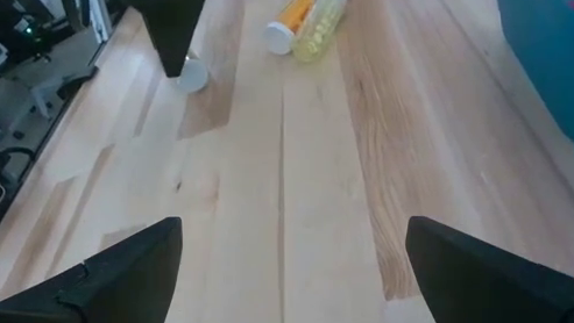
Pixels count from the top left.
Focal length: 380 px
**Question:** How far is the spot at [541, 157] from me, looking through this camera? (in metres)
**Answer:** I'd say 0.169 metres.

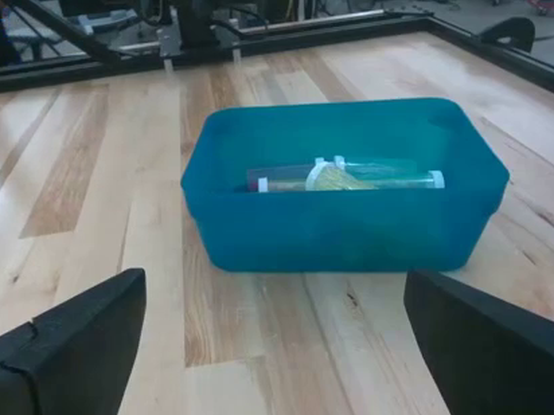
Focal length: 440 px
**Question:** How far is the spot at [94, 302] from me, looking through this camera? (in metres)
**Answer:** I'd say 0.080 metres.

